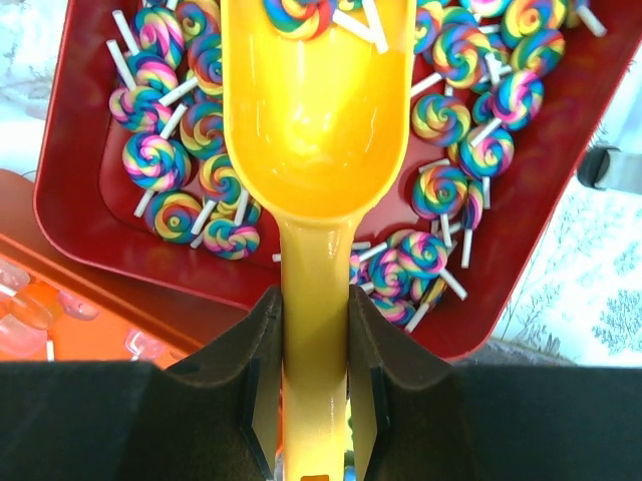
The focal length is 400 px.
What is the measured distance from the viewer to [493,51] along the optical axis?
0.175m

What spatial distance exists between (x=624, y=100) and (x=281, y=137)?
192 mm

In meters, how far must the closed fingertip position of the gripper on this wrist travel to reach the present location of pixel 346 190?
0.044

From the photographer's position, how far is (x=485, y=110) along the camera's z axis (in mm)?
184

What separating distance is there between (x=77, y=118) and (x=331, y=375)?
0.424 ft

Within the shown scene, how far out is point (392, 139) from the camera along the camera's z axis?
127mm

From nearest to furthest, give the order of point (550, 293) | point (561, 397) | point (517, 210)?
point (561, 397), point (517, 210), point (550, 293)

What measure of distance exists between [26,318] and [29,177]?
6.9 cm

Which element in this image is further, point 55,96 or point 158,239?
point 158,239

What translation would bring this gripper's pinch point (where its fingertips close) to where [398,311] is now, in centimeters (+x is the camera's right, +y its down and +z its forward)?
(4.0, 1.4, 4.6)

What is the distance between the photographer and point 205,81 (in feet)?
0.539

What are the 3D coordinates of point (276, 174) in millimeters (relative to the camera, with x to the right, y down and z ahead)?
(-15, -23, 127)

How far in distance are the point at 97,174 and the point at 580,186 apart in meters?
0.248

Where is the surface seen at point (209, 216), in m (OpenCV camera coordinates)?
(-0.053, -0.013, 0.187)

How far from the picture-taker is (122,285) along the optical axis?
6.32 inches

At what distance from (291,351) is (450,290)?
103mm

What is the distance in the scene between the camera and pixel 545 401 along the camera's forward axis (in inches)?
1.29

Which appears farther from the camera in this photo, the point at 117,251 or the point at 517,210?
the point at 517,210

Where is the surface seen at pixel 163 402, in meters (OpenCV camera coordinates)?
(-0.016, 0.016, 0.039)

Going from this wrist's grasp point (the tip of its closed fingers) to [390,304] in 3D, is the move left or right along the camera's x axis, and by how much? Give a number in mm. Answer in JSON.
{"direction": "right", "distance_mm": 37}

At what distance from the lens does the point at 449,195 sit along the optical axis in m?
0.191

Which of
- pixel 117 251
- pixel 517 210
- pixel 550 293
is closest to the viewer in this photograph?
pixel 117 251

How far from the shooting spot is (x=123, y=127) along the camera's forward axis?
0.173 m

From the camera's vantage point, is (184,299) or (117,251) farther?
(184,299)

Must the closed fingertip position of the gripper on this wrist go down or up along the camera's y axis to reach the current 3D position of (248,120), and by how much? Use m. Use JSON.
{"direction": "up", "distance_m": 0.059}

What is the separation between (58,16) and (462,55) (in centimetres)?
17.0

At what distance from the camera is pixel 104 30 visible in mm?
143
